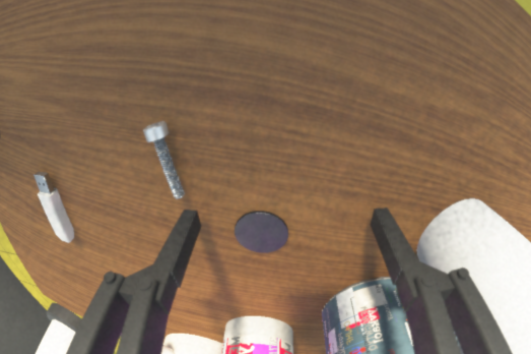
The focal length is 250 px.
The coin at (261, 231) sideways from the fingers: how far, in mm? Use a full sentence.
Lining my fingers up with the coin at (261, 231) takes a sideways move of 11 mm to the left.

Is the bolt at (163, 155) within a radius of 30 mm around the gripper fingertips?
no

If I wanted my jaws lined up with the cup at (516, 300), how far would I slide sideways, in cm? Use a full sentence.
Centering the tool tip on the cup at (516, 300) calls for a sideways translation of 7.9 cm to the right.

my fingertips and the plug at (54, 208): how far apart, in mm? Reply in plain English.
Straight-line range from the fingertips to the plug at (54, 208): 139 mm.

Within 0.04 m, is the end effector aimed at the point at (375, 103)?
no

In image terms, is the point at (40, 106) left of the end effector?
yes

